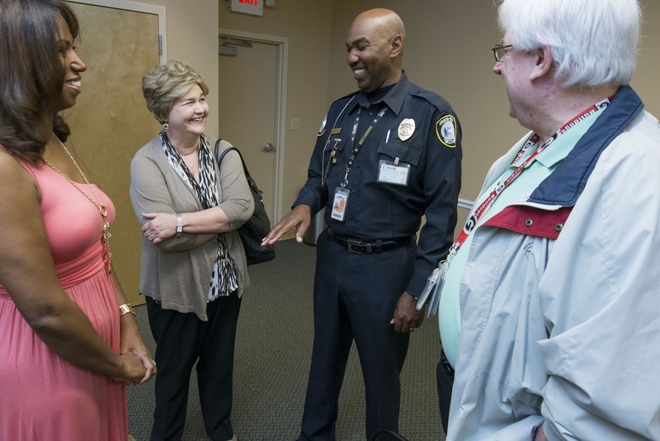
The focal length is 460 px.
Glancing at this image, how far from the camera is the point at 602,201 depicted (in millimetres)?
760

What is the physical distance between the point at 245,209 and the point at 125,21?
1.96 metres

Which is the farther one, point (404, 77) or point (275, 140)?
point (275, 140)

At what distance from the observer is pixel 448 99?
3914 millimetres

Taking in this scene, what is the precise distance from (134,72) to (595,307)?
3086 millimetres

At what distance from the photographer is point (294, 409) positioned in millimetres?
2312

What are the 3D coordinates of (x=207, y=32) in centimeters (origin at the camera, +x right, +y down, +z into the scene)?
(-88, -136, 333)

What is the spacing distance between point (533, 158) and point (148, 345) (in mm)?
2588

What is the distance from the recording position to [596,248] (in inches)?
29.8

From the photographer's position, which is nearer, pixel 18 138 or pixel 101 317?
pixel 18 138

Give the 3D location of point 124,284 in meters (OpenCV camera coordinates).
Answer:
(-1.47, 0.46, 3.30)

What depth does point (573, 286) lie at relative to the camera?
0.78 m

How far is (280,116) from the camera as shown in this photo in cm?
488

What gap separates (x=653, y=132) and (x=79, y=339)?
1229 millimetres

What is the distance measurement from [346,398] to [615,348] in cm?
188

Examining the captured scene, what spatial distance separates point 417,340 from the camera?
3.09 meters

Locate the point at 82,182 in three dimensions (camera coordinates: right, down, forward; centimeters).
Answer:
(-63, -10, 118)

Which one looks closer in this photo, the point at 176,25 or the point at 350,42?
the point at 350,42

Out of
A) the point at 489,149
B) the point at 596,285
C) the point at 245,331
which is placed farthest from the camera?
the point at 489,149

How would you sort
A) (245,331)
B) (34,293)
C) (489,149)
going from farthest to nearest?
(489,149)
(245,331)
(34,293)

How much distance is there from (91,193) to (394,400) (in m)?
1.37

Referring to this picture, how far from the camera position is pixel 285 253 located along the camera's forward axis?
4.71m

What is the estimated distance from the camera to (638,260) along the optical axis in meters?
0.71
